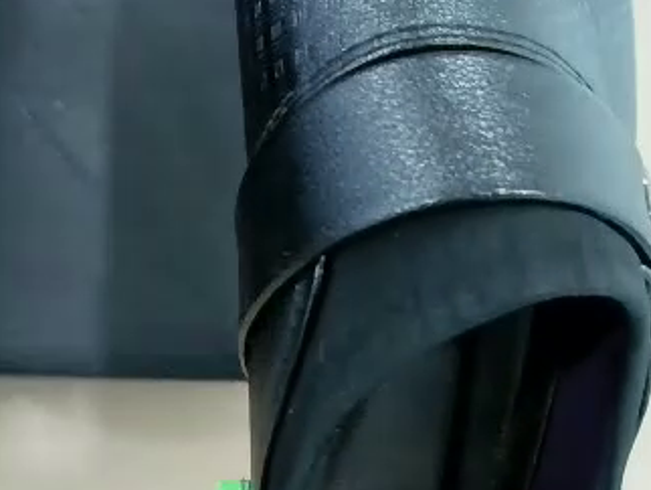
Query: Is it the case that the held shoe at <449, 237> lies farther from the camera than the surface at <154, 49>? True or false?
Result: false
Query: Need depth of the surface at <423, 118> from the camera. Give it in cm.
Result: about 10.3 centimeters
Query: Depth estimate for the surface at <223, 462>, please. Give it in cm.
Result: about 32.0 centimeters
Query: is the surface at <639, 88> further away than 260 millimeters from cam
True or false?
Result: true
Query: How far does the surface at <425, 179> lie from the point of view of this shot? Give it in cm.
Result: about 9.8 centimeters
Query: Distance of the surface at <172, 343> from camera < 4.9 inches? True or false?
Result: false
